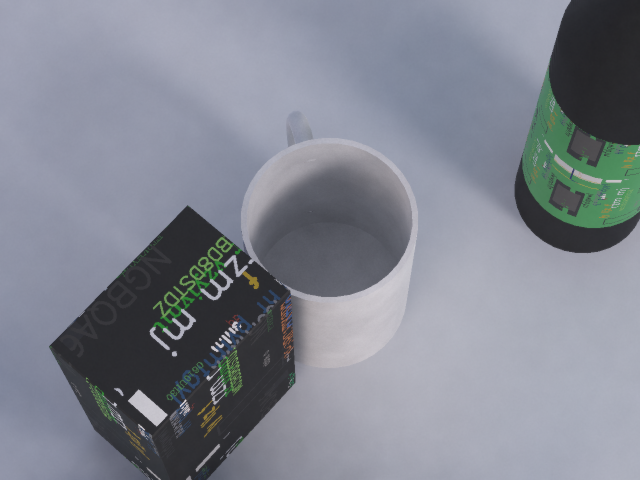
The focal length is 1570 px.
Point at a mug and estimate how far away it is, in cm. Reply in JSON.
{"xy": [333, 242], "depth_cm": 90.0}
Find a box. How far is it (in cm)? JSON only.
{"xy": [181, 352], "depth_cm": 71.8}
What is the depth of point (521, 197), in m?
0.895
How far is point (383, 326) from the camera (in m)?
0.843
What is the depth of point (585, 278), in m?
0.897
